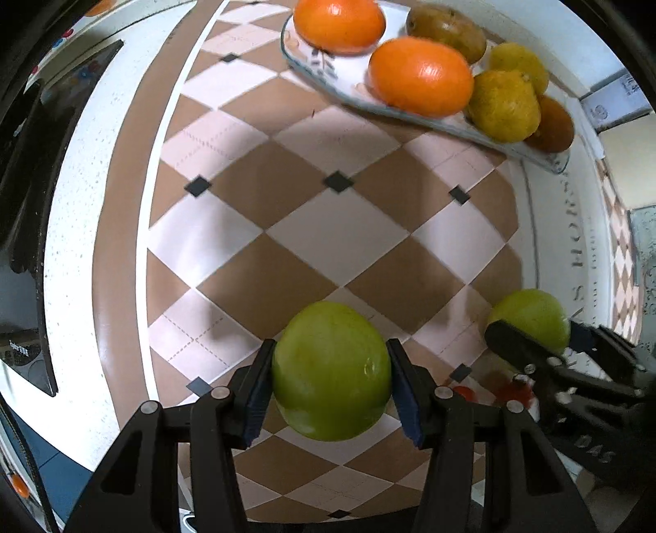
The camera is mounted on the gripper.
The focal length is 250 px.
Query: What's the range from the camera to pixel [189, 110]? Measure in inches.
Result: 5.4
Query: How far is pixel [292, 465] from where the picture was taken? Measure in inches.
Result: 5.7
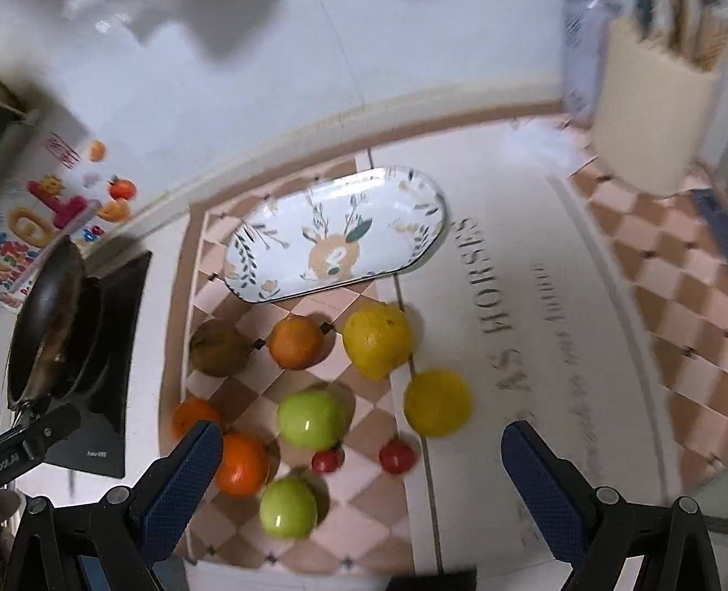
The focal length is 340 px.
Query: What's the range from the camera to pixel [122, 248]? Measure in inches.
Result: 23.0
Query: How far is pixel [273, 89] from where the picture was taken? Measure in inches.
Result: 15.6
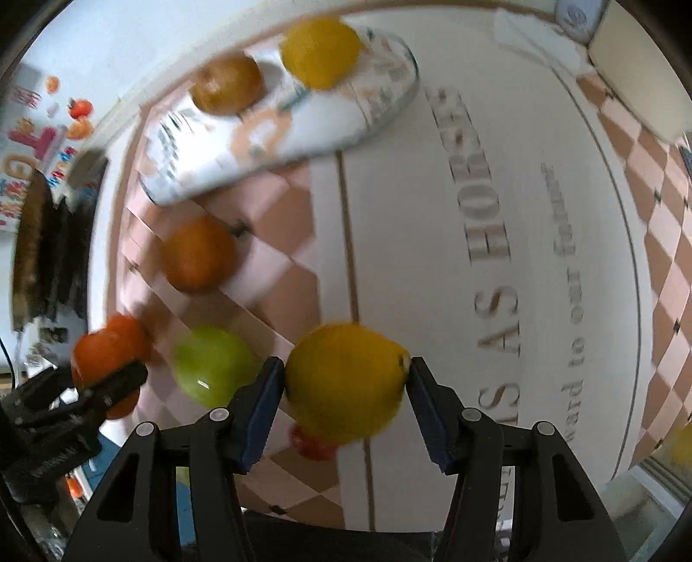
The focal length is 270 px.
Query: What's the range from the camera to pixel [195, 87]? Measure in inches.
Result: 6.0
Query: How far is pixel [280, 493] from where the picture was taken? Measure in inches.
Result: 7.5
